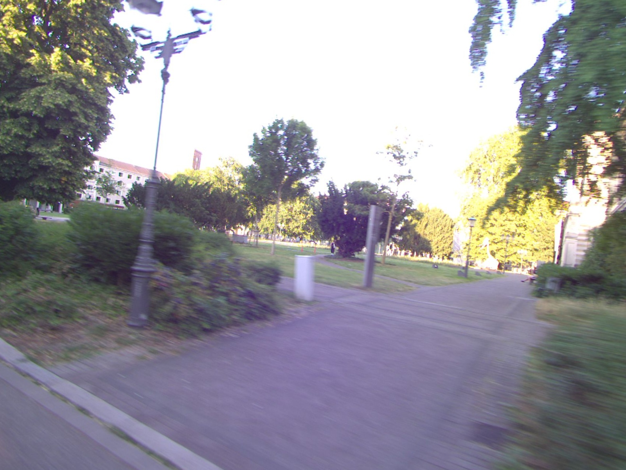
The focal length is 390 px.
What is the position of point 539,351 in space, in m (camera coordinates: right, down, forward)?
(3.51, 1.73, 5.82)

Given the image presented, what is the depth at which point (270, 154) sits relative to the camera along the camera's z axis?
1932 cm

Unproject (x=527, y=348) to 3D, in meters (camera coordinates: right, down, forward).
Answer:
(3.35, 1.70, 5.88)

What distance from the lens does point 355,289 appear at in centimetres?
1064

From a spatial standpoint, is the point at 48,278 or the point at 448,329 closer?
the point at 48,278

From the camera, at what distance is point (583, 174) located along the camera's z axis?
8314 mm

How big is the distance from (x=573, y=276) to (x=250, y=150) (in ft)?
51.8

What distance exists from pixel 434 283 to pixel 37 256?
535 inches

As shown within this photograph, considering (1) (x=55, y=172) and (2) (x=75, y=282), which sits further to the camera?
(1) (x=55, y=172)

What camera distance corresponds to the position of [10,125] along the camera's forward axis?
21.4 m

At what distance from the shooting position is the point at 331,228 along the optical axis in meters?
29.2

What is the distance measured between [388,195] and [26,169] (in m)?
21.0

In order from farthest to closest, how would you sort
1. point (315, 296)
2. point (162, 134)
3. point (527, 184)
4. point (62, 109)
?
point (62, 109)
point (527, 184)
point (315, 296)
point (162, 134)

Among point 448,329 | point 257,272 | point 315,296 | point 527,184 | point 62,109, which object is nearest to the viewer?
point 448,329

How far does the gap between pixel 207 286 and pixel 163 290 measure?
595 mm

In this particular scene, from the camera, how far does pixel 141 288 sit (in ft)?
15.8

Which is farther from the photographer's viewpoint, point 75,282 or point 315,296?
point 315,296

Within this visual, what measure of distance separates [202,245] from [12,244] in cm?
322

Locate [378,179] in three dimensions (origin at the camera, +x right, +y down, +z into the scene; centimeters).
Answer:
(458, -368, 2681)

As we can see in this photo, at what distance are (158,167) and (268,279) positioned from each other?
3.49 m

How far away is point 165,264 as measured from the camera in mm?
6066

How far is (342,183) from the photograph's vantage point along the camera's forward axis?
30.7 metres

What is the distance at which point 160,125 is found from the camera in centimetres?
491
